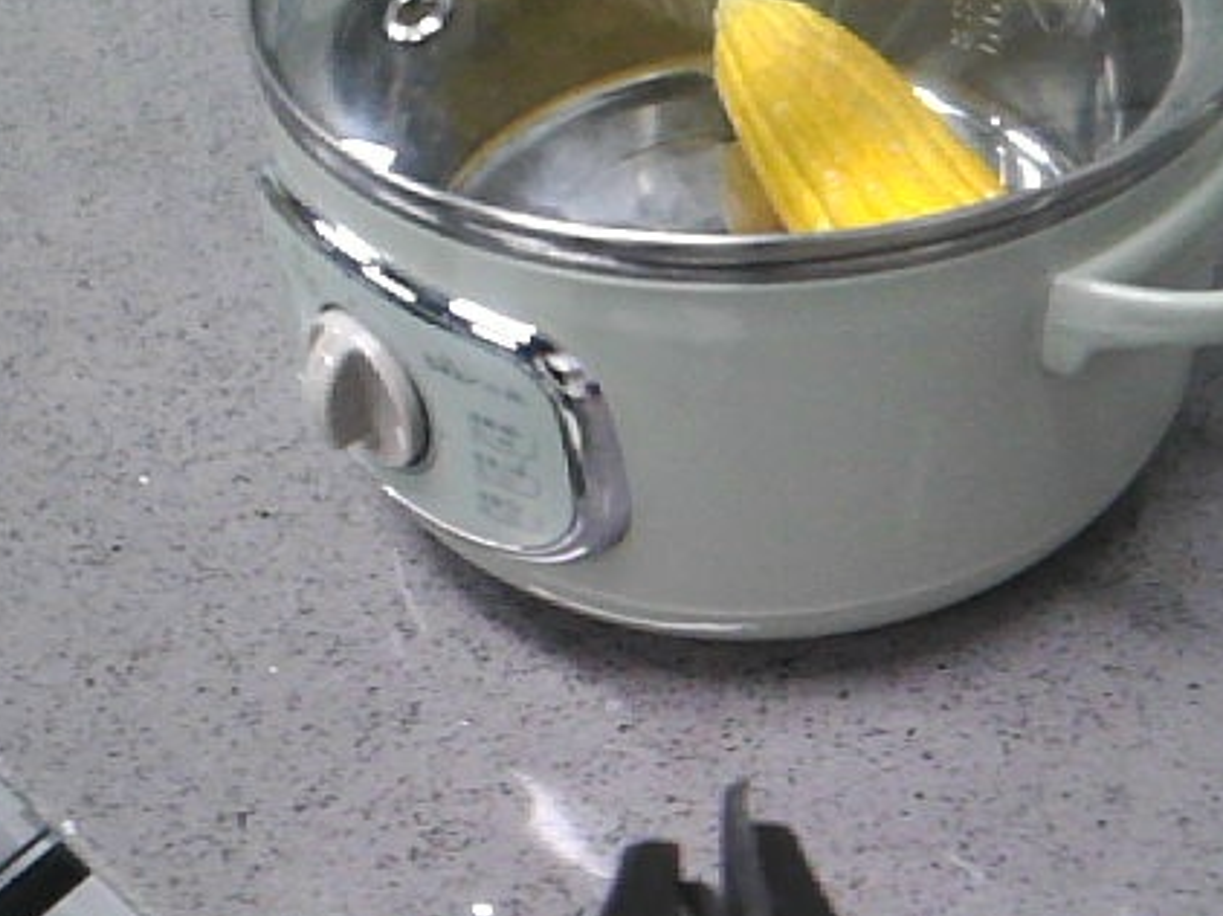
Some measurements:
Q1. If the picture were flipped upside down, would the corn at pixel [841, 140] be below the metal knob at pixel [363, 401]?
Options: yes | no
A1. yes

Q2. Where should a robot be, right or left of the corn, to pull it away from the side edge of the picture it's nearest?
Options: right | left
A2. left

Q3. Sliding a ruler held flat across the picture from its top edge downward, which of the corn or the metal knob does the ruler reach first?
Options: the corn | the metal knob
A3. the corn

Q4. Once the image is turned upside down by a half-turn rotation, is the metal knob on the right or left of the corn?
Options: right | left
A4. right

